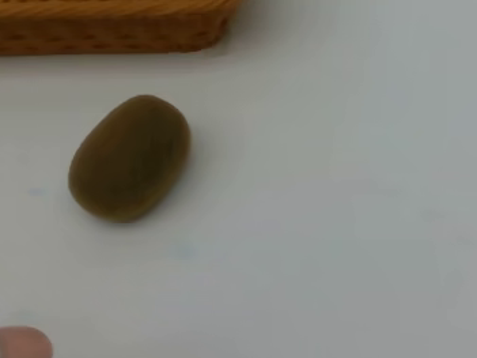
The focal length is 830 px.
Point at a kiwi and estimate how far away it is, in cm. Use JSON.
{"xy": [131, 158], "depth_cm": 45.5}
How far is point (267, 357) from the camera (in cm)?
40.5
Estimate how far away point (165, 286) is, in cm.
43.6
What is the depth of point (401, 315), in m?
0.415
